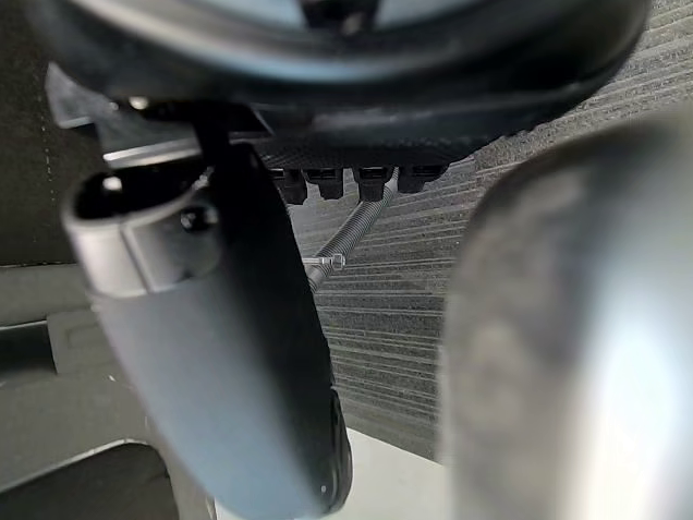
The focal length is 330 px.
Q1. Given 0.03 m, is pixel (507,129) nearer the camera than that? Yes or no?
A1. No

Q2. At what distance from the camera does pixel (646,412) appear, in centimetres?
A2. Pixel (646,412) sits about 15.5 cm away.

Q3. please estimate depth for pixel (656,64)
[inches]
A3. Roughly 17.5 in from the viewpoint.

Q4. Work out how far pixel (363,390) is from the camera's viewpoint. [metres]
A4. Around 0.881 m.

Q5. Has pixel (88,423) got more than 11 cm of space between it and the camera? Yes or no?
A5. Yes

